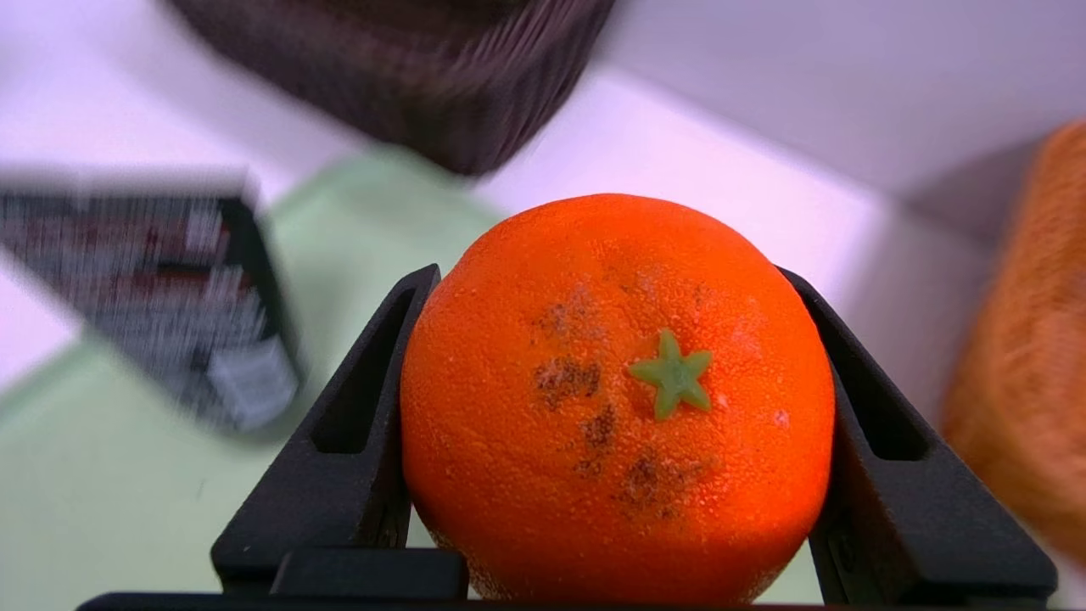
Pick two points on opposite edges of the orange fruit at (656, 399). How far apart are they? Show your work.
Real size ≈ 6.3 cm
Edges: (401, 394), (833, 403)
Size in pixels = sqrt((833 - 401)^2 + (403 - 394)^2) = 432 px
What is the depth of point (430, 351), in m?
0.080
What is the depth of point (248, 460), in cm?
22.6
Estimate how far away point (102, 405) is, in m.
0.235
